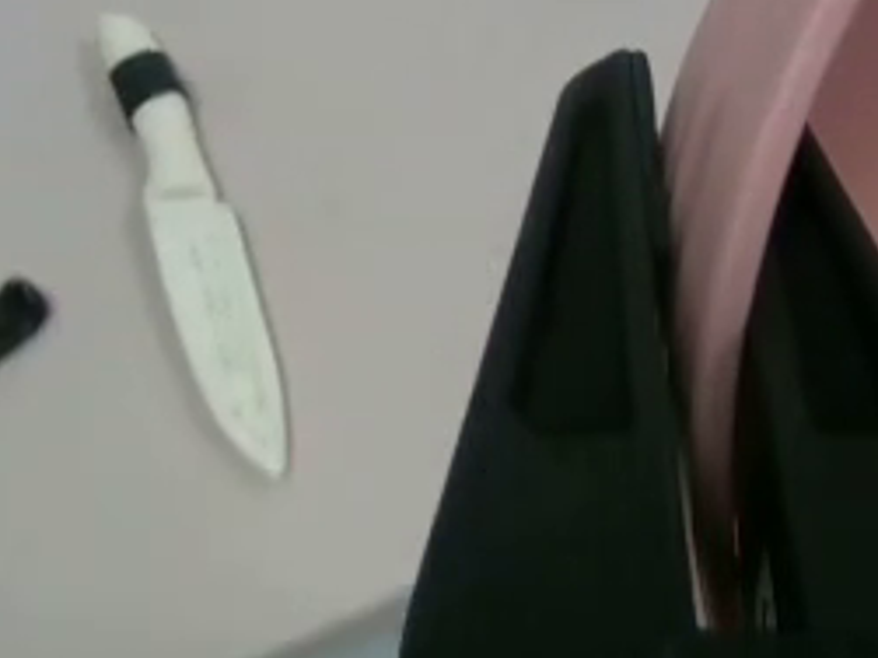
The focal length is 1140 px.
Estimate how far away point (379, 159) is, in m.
0.41
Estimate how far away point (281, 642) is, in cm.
28.3
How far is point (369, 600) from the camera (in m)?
0.29
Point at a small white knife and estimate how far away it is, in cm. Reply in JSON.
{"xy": [208, 264], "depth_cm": 36.1}
